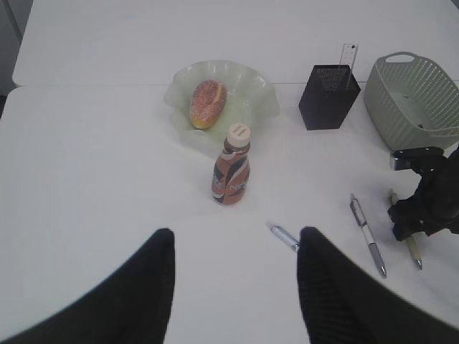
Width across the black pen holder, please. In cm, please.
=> Close to 9.3 cm.
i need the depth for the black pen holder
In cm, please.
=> About 63.5 cm from the camera.
